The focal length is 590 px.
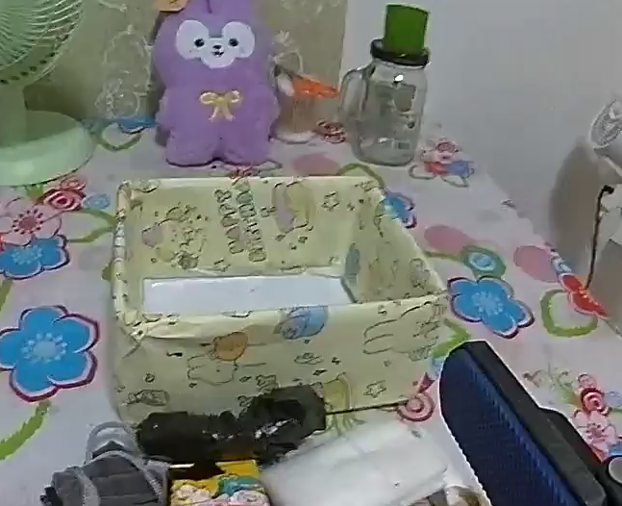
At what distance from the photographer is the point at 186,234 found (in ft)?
1.490

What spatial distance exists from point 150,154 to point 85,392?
371 mm

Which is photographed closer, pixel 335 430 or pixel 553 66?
pixel 335 430

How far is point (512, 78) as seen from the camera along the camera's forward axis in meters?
0.873

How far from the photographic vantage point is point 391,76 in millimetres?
667

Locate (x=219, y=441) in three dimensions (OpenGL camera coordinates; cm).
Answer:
(-4.8, -10.8, -32.3)

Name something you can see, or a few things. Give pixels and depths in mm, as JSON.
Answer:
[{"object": "box", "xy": [272, 341], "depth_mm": 338}]

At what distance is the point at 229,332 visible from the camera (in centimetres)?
32.1

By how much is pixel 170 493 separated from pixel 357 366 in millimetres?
136

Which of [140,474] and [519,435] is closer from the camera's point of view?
[519,435]

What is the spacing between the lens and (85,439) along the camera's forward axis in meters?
0.345

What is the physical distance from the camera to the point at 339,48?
0.778 metres

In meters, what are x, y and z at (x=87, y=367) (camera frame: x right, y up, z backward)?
(-0.155, -0.085, -0.394)

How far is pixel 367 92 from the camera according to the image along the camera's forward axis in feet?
2.271

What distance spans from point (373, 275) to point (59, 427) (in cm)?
24.8

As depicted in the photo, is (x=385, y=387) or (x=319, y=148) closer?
(x=385, y=387)

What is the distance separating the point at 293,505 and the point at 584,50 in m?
0.874

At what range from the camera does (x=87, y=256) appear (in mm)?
498
